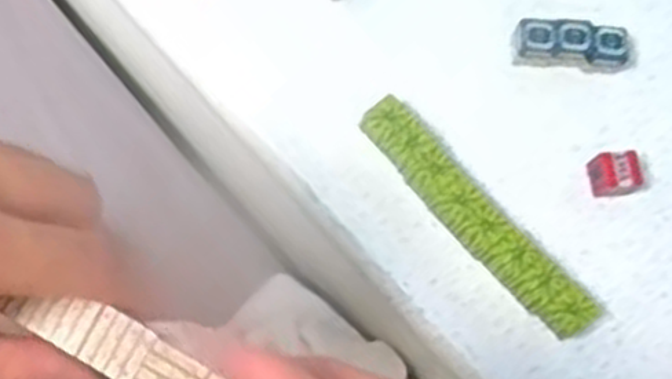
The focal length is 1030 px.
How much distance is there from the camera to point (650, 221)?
623mm

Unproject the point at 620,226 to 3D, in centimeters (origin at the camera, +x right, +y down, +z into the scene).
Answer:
(15.9, 2.2, 62.0)

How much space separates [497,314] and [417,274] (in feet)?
0.158

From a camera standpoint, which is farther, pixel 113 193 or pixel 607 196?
pixel 113 193

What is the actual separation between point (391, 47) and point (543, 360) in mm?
203

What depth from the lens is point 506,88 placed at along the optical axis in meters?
0.639

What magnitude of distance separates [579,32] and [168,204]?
1.365ft

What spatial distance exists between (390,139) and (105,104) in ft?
1.337

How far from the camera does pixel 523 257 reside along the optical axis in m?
0.579

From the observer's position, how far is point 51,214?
1.032ft

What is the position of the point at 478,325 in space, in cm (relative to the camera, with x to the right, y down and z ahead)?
(7.6, 7.5, 58.2)

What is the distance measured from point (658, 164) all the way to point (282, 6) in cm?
23.8

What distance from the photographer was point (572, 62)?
0.646 meters

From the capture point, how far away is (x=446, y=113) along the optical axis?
630 millimetres

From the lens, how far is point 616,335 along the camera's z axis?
595 millimetres

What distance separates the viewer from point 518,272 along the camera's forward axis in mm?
575

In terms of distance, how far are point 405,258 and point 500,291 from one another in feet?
0.180

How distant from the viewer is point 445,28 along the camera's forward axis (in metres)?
0.644

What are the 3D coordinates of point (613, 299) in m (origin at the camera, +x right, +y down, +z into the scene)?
(0.152, 0.062, 0.606)
